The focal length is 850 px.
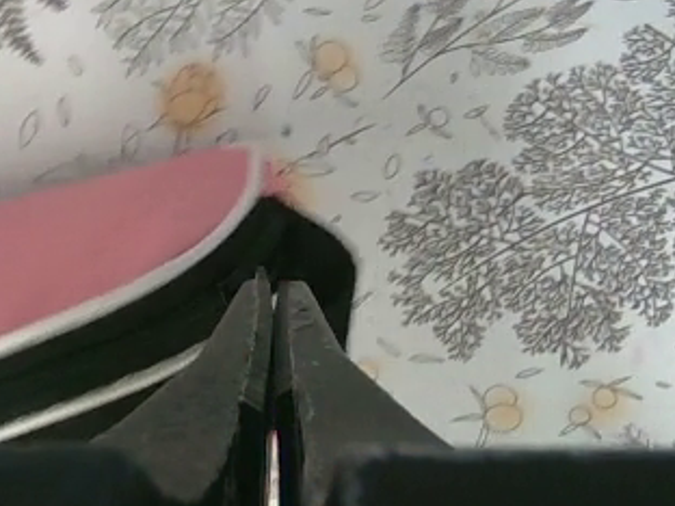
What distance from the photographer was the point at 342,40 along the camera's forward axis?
251 mm

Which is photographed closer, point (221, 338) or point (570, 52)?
point (221, 338)

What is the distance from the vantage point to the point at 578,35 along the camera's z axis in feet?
0.800

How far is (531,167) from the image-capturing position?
252mm

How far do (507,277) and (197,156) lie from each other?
0.325ft

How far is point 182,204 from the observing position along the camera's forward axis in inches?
8.15

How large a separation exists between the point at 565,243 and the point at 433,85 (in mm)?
61

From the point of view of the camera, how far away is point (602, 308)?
25.6 cm

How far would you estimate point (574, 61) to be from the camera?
0.245m

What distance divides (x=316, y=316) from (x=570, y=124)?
0.150 meters

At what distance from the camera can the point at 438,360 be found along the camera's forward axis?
265 millimetres

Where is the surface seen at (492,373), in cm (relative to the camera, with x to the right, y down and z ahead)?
(4.6, 3.6, 26.3)

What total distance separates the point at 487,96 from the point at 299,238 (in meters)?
0.082

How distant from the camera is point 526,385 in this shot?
0.263 meters

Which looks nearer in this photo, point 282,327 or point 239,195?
point 282,327

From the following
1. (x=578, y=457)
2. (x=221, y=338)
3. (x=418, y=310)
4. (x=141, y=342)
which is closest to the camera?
(x=578, y=457)

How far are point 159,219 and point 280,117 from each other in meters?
0.067

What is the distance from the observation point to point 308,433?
0.083 meters

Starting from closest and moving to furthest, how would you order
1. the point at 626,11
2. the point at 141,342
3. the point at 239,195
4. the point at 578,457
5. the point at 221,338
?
1. the point at 578,457
2. the point at 221,338
3. the point at 141,342
4. the point at 239,195
5. the point at 626,11

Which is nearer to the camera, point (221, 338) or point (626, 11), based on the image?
point (221, 338)

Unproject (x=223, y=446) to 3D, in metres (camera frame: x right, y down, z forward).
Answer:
(-0.011, 0.018, 0.080)

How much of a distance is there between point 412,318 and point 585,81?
8.7 centimetres

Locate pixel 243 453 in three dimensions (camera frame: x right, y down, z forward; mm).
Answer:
(-9, 18, 78)
